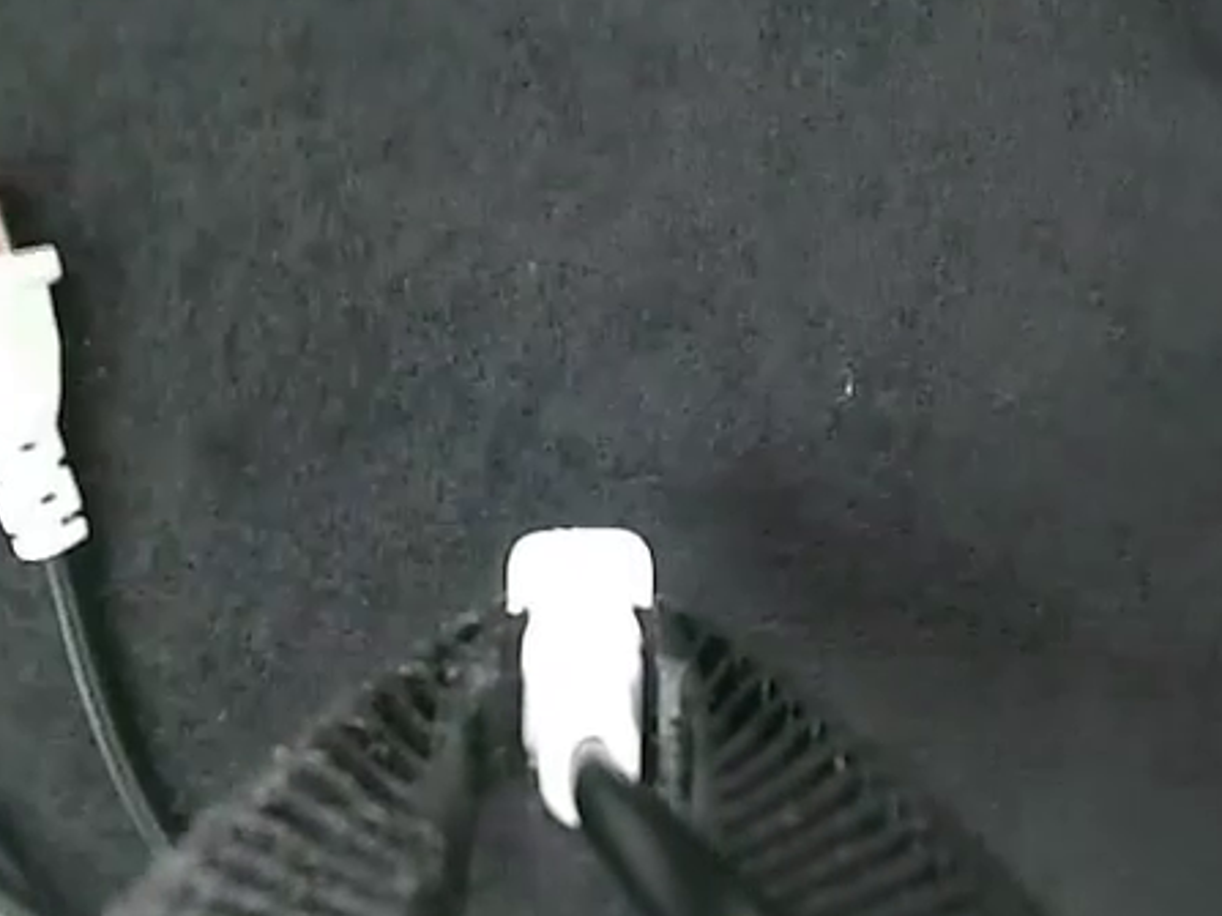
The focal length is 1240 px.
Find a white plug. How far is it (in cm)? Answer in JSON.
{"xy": [580, 586], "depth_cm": 12.7}
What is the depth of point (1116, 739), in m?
0.182
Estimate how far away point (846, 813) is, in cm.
9.4
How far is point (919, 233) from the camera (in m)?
0.172
